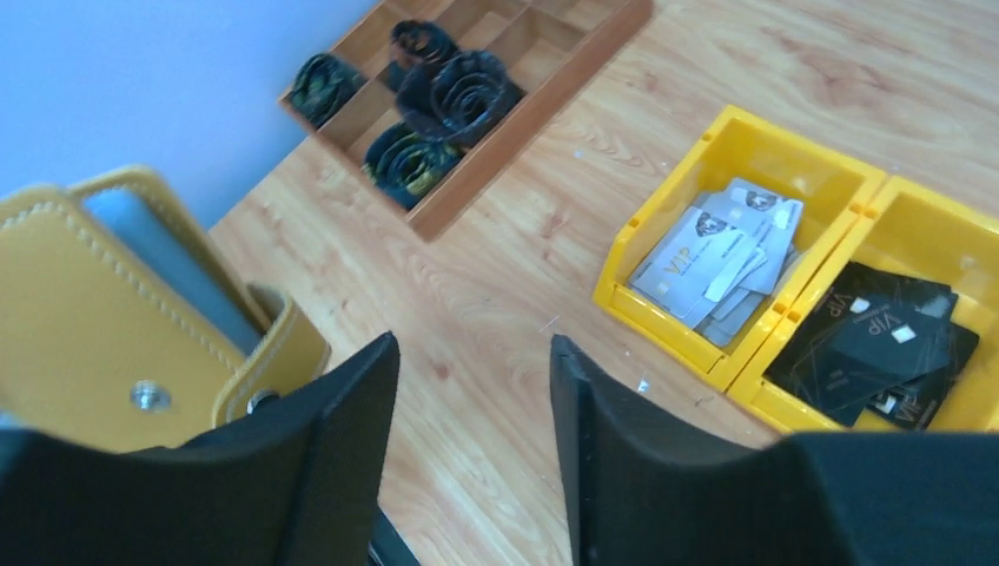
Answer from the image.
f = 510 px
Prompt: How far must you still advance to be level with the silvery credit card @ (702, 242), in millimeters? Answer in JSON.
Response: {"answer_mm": 204}

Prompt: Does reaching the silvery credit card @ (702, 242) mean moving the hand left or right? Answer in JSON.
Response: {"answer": "right"}

